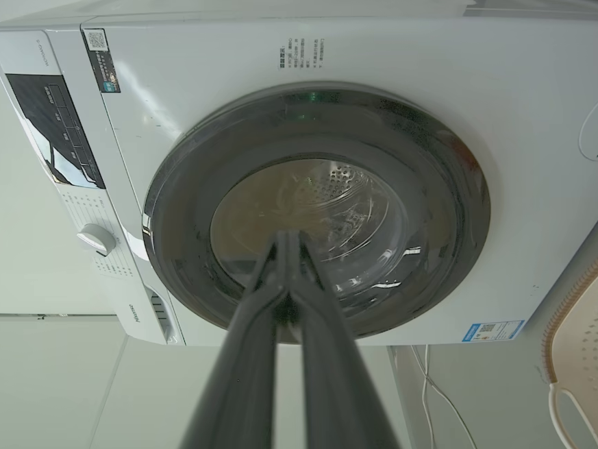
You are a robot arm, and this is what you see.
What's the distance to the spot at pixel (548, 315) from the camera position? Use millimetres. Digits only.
674
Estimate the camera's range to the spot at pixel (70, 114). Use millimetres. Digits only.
389
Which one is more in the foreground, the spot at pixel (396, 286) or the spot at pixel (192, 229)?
spot at pixel (192, 229)
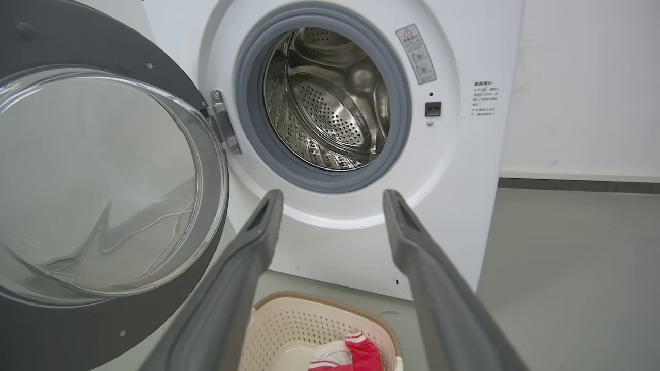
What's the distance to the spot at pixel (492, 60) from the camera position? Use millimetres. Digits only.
311
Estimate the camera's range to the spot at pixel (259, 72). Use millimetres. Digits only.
501
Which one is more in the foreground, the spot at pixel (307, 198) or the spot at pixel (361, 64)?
spot at pixel (307, 198)
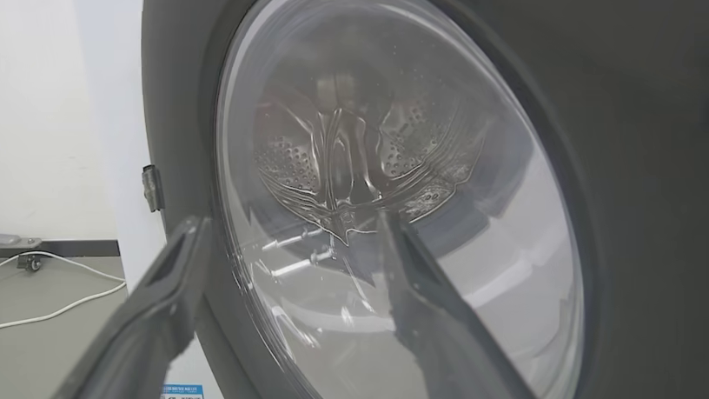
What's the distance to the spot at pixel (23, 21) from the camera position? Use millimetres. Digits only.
832
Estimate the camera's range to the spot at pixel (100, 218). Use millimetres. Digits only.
1047
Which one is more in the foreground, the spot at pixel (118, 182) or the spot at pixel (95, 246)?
spot at pixel (118, 182)
